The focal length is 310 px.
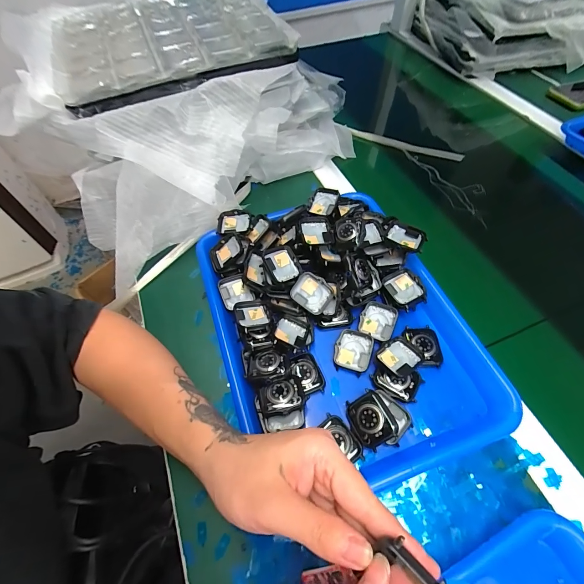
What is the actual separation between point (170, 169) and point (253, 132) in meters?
0.113

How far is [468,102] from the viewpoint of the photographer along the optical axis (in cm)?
66.0

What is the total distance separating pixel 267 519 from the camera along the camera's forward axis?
0.175 meters

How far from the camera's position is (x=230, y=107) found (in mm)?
394

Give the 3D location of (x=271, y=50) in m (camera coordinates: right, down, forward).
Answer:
(-0.026, -0.300, 0.385)

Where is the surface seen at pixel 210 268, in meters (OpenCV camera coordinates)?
(-0.101, -0.028, 0.383)

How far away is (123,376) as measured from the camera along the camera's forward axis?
0.273 m

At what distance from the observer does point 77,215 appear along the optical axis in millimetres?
1470

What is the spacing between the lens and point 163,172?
0.364m

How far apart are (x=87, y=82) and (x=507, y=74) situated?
0.802 m

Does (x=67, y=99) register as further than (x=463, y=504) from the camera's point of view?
Yes

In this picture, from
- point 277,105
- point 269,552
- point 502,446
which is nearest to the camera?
point 269,552

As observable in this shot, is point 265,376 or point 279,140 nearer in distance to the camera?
point 265,376

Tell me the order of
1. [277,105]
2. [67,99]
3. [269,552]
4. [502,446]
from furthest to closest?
[277,105]
[67,99]
[502,446]
[269,552]

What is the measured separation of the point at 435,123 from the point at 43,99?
79.1 cm

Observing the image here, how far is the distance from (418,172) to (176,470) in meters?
0.586

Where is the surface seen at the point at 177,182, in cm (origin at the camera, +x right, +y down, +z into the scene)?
(-13.7, -13.0, 37.0)

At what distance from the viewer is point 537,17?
0.565 meters

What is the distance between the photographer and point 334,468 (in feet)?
0.606

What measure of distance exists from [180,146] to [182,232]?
0.334ft

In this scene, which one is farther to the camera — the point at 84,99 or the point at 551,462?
the point at 84,99

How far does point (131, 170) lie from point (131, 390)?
247 millimetres

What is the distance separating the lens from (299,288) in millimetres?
348
